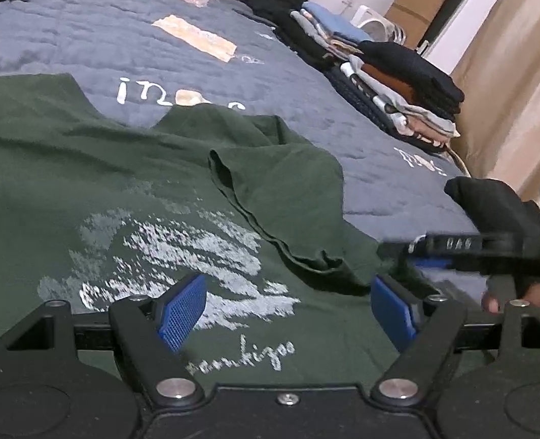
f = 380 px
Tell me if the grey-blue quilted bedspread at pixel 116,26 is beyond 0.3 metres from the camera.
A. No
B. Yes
B.
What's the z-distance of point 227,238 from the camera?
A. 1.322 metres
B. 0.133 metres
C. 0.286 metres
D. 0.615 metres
C.
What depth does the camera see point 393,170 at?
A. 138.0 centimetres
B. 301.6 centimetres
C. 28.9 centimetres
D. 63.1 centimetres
D.
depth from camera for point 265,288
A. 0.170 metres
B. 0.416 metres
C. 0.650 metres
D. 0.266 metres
D.
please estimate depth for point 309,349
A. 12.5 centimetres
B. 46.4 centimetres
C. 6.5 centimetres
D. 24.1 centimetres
D.
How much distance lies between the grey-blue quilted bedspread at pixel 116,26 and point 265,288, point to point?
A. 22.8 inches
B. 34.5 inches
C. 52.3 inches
A.
